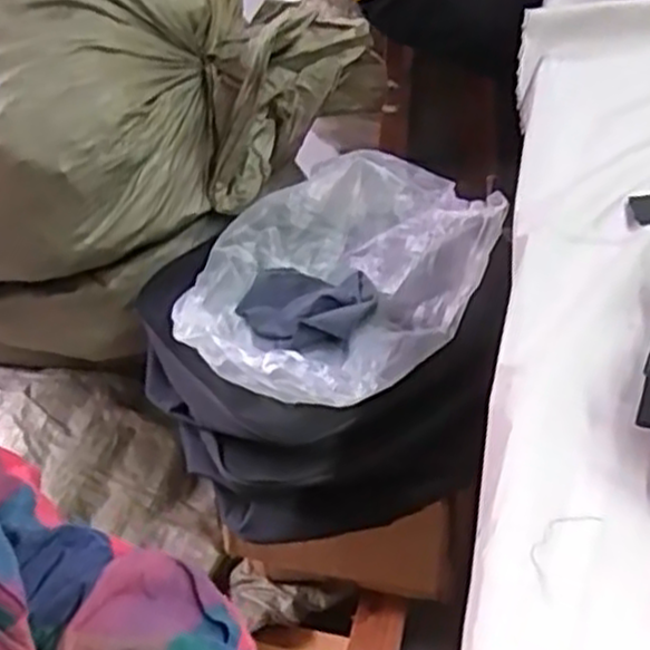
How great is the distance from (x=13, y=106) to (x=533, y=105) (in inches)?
25.75

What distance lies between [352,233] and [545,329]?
56.0cm

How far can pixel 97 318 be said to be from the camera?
4.395ft

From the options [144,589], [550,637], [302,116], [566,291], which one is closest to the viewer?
[144,589]

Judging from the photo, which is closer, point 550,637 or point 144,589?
point 144,589

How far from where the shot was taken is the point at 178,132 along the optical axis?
1208 millimetres

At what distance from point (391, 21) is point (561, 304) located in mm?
1090

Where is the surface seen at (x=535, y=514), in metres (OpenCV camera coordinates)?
(0.122, 0.109, 0.483)

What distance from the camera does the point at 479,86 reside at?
61.28 inches

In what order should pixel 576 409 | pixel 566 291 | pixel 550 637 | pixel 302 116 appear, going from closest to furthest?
pixel 550 637 < pixel 576 409 < pixel 566 291 < pixel 302 116

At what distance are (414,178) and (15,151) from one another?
52.4 centimetres

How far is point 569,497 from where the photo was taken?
0.49 metres

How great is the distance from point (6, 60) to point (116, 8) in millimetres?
188

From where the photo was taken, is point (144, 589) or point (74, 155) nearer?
point (144, 589)

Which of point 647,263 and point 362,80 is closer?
point 647,263

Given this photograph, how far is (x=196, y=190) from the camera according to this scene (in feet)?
4.06

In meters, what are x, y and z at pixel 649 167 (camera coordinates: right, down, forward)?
(0.313, -0.152, 0.796)

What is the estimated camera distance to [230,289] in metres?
1.07

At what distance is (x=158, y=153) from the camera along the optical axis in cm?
117.7

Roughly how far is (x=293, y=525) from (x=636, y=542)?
1.790 ft

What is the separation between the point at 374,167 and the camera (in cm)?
114.5

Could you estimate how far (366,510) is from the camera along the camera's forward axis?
36.91 inches

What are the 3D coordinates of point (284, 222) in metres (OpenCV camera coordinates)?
(-0.055, -0.142, 1.134)
